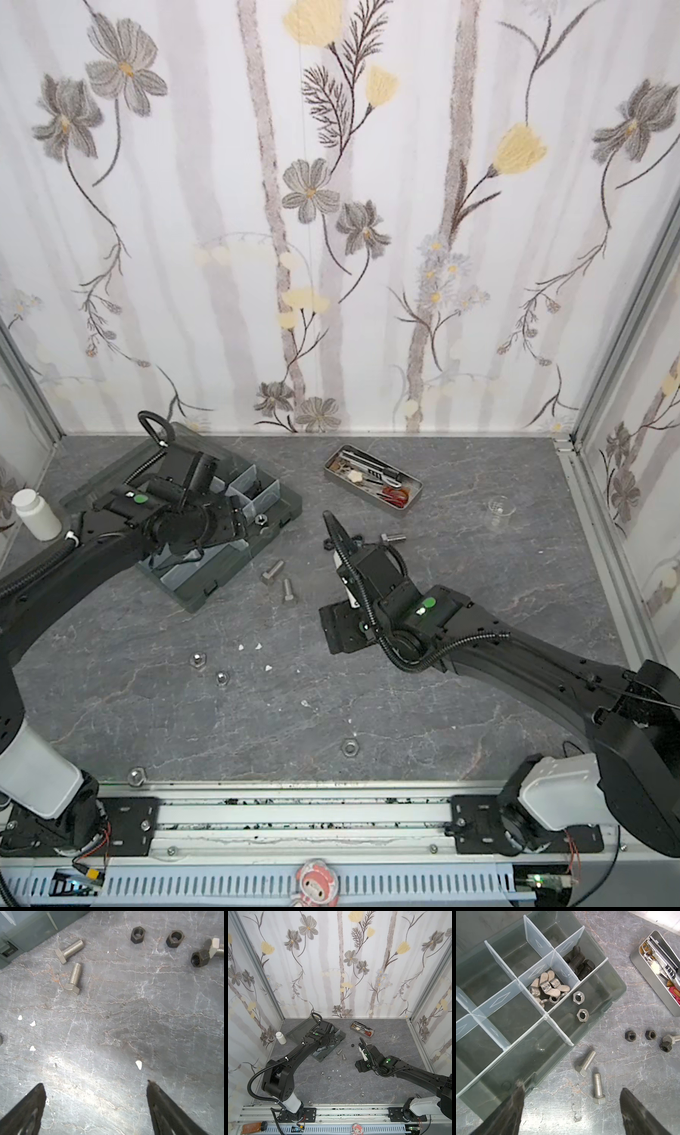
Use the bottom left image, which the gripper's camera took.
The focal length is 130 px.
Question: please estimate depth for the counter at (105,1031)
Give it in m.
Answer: about 0.205 m

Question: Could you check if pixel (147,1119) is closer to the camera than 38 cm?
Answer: yes

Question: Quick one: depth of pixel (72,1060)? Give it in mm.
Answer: about 203 mm

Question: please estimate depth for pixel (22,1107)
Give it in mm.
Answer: about 65 mm

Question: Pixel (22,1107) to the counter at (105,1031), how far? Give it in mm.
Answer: about 149 mm

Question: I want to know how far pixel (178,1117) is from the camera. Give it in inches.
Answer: about 2.7 in

